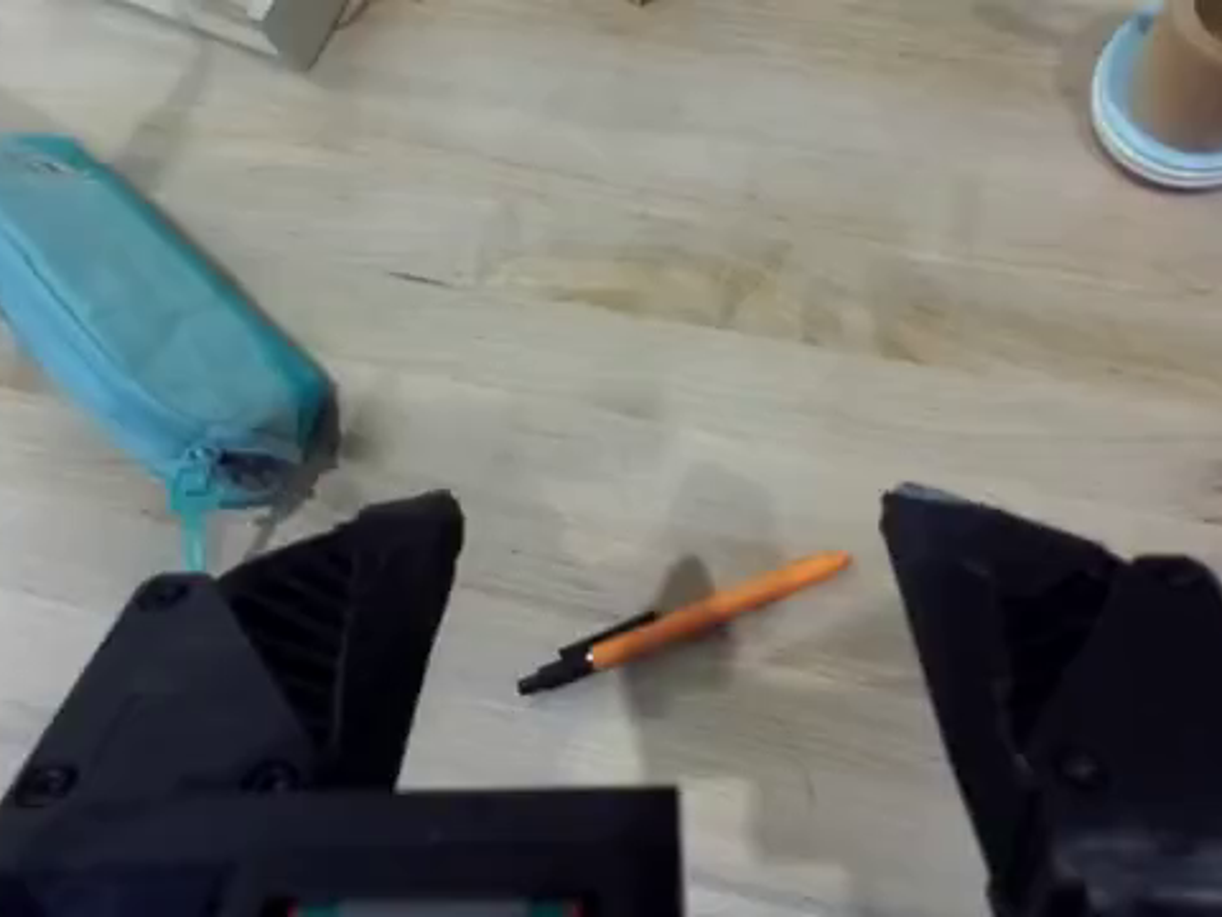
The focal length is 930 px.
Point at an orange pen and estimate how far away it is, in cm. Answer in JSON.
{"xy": [650, 632], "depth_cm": 37.9}
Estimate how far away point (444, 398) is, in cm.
42.3
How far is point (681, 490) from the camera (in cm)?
40.0
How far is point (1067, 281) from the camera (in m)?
0.40
